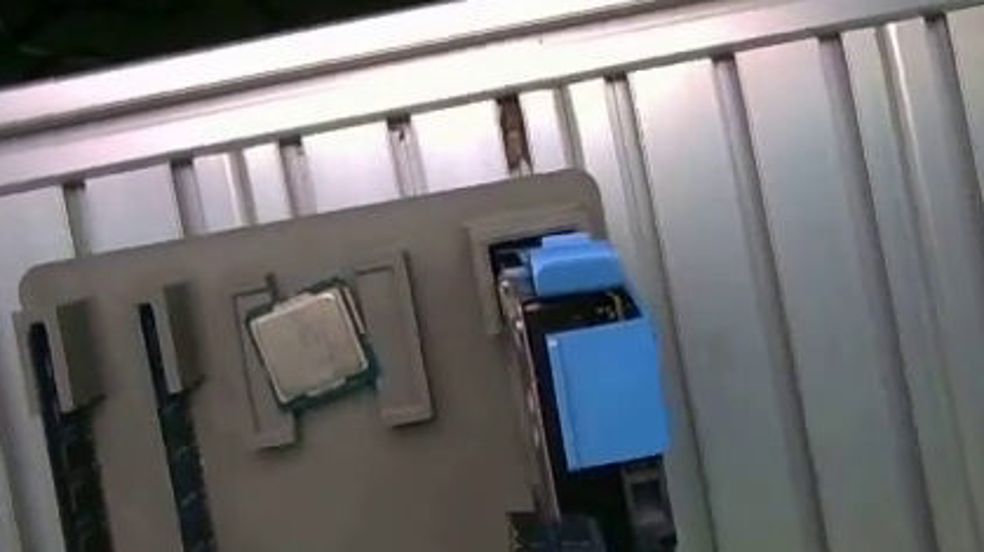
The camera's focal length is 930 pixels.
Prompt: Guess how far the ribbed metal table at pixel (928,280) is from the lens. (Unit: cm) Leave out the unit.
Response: 33.9

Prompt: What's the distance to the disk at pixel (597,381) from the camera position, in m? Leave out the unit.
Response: 0.176

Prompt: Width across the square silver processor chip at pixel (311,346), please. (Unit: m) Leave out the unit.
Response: 0.037

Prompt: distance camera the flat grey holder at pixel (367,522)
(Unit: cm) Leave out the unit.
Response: 32.8

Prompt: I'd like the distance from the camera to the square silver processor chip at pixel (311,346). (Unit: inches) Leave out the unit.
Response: 12.4

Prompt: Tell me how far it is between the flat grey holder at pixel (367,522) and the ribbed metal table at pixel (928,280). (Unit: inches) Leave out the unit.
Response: 8.7

